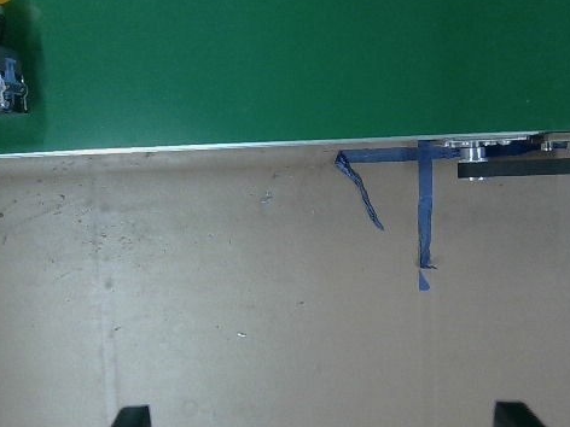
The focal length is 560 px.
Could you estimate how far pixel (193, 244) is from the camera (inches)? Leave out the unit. 17
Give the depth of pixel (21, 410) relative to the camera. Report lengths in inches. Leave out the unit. 18
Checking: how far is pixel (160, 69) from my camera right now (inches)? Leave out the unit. 14
